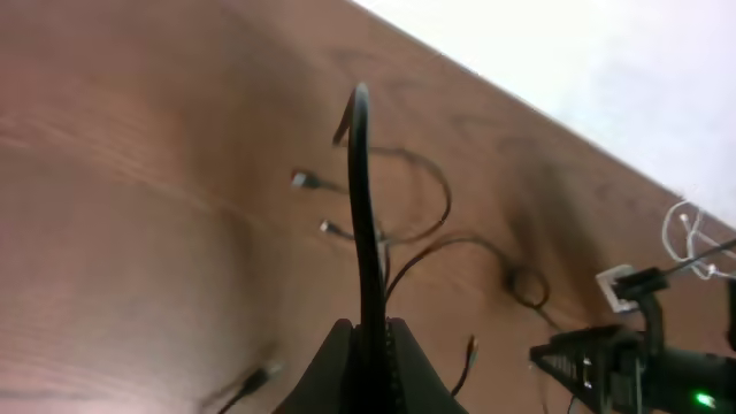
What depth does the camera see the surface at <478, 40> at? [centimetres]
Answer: 54.4 cm
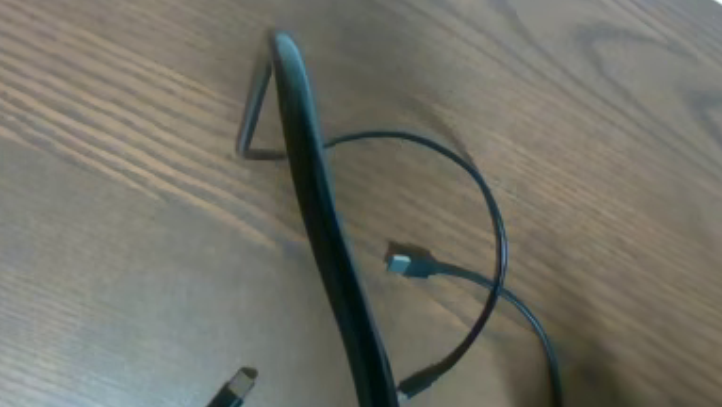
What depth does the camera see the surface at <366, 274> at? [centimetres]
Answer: 39.7 cm
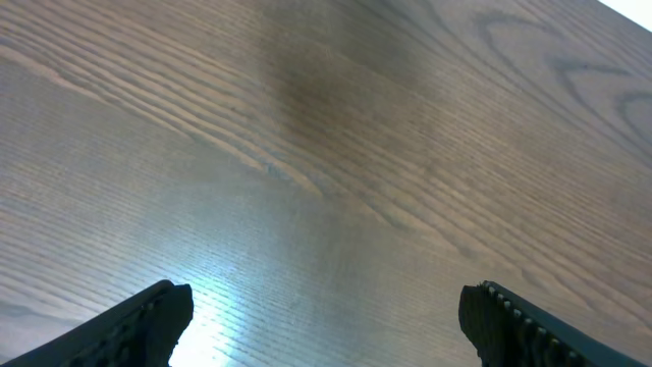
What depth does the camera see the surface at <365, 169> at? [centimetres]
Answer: 34.0 cm
